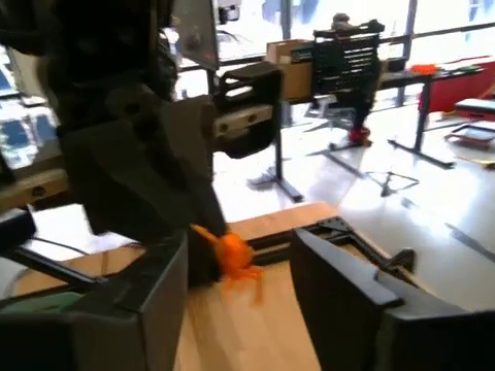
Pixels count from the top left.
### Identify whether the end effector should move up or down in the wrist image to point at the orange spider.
down

